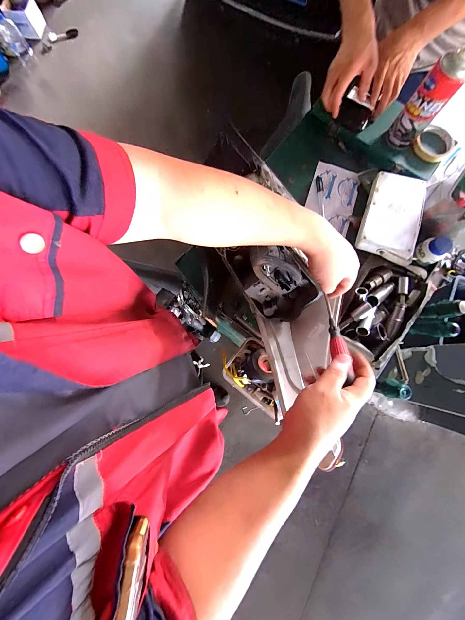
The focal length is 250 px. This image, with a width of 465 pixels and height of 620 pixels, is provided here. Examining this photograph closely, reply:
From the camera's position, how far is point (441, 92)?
466mm

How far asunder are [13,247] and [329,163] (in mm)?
664

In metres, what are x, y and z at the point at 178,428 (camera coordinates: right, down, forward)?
(-0.068, 0.148, 0.316)

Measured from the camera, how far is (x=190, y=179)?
281mm

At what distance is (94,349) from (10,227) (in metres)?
0.113

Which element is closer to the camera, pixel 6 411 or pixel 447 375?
pixel 6 411

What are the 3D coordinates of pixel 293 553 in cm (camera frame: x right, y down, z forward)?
(33.0, 131.7, 137.0)

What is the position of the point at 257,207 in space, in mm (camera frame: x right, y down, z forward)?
(29, -122, 301)

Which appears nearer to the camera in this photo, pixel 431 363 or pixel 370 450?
pixel 431 363

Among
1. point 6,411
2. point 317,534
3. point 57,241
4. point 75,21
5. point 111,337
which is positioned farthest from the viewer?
point 75,21

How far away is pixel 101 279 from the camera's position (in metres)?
0.251

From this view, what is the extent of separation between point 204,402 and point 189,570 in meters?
0.185

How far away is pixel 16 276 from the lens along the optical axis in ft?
0.600

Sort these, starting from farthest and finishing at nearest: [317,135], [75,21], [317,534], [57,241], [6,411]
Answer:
[75,21]
[317,534]
[317,135]
[57,241]
[6,411]

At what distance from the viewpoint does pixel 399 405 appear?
4.420ft

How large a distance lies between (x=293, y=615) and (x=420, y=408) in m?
1.210

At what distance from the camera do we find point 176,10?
170.7 cm

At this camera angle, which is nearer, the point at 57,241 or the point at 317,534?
the point at 57,241

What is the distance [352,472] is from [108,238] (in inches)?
62.32

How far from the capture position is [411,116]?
1.719ft

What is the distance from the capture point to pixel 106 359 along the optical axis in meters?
0.243

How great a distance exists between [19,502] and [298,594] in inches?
71.96

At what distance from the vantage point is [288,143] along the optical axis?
620 millimetres
